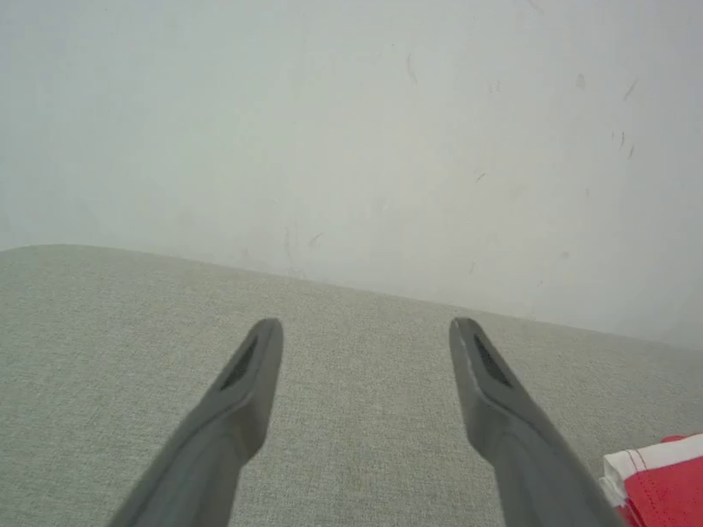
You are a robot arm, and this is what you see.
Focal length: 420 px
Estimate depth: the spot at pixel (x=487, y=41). about 0.477 m
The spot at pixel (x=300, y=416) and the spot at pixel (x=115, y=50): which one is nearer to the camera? the spot at pixel (x=300, y=416)
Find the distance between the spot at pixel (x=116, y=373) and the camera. about 0.283 m
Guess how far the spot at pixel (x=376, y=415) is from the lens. about 0.274 m
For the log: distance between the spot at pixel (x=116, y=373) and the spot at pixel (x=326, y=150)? about 0.358 m
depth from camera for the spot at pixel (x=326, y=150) about 0.544 m
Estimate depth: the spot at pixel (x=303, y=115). about 0.528 m
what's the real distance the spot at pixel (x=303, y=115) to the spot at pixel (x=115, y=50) about 0.227 m
